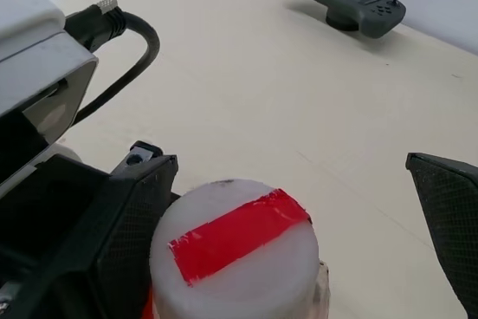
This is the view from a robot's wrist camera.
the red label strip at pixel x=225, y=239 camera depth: 8.1 centimetres
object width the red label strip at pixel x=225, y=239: 1.1 centimetres
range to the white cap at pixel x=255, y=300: 7.2 centimetres
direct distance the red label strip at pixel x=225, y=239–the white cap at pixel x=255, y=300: 1.5 centimetres
